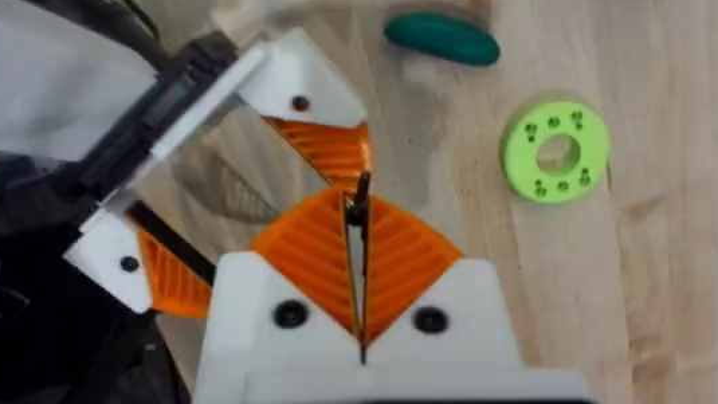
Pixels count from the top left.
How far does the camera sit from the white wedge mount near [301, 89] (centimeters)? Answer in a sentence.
From where the picture was taken, the white wedge mount near [301, 89] is about 22.8 centimeters away.
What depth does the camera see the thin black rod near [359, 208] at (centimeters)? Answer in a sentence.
In this image, the depth of the thin black rod near [359, 208] is roughly 18.3 centimeters.
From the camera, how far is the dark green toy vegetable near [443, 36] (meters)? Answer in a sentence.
The camera is separated from the dark green toy vegetable near [443, 36] by 0.365 meters.
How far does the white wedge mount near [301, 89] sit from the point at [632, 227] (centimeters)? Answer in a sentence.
Measured in 3D, the distance from the point at [632, 227] to the white wedge mount near [301, 89] is 37.4 centimeters.
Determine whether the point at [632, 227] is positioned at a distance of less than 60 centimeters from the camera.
Yes.
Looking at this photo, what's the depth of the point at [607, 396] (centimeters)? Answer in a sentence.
Seen from the camera, the point at [607, 396] lies at a depth of 53.2 centimeters.
